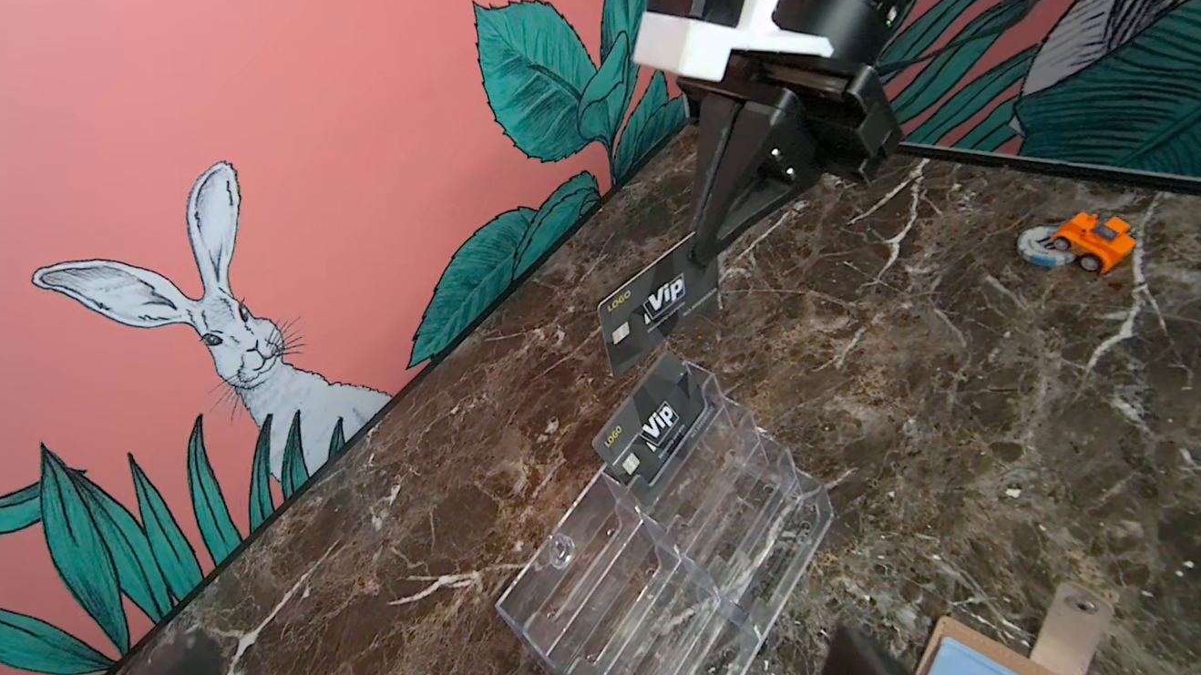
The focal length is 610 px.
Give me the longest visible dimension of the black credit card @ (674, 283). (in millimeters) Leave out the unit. 79
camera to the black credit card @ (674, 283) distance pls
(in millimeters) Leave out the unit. 344
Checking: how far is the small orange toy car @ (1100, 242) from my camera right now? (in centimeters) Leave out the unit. 46.7
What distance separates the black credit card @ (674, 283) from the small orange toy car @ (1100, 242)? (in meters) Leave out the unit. 0.379
